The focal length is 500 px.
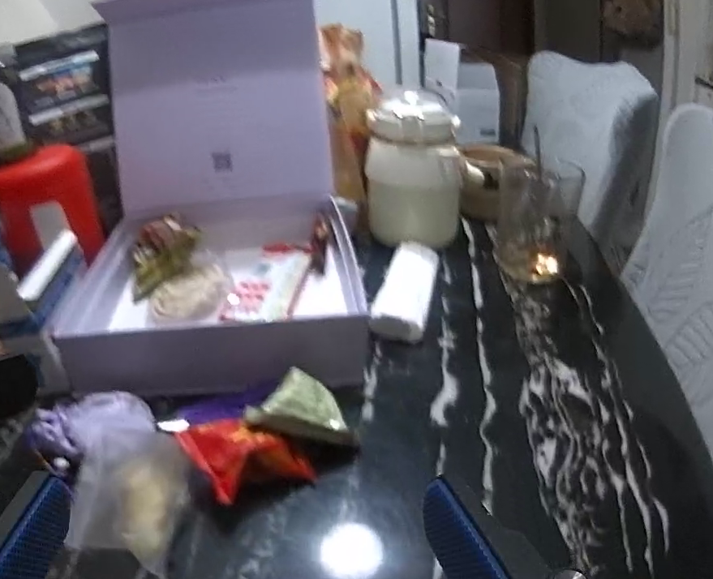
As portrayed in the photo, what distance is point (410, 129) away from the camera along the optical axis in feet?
1.48

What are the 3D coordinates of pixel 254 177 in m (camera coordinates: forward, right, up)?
(0.495, -0.101, 0.116)

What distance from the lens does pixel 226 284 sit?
1.501 ft

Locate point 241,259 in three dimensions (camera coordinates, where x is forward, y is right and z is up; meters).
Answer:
(0.506, -0.118, 0.031)

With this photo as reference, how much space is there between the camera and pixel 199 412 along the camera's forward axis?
315mm

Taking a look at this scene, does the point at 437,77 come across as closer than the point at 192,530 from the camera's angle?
No

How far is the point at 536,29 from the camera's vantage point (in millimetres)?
3287

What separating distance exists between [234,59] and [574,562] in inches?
20.29

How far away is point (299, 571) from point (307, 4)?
20.07 inches

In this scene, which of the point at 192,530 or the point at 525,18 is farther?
the point at 525,18

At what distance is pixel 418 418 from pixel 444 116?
292mm

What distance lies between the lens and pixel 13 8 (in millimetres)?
497

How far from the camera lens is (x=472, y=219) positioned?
0.61 metres

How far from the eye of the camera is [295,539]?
0.24 metres

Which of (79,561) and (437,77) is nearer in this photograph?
(79,561)

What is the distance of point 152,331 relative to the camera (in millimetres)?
308

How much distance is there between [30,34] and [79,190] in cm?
37.2
